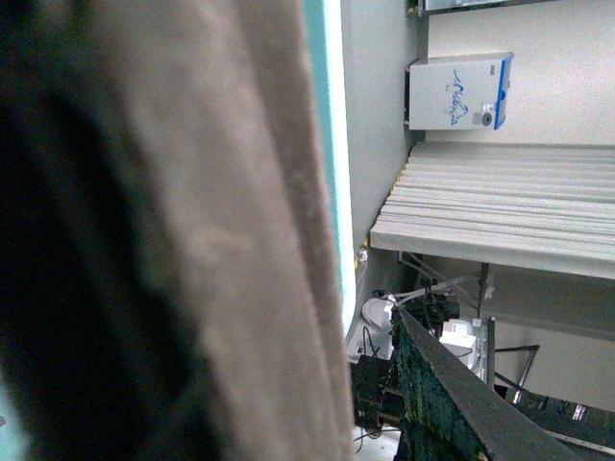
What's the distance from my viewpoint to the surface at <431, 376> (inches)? About 2.9 in
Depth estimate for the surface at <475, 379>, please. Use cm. About 7.2 cm
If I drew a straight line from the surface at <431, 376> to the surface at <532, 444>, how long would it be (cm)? About 2.0 cm
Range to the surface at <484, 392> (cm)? About 6.9 cm
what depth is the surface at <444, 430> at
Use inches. About 2.8 in
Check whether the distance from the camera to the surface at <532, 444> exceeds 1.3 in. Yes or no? Yes
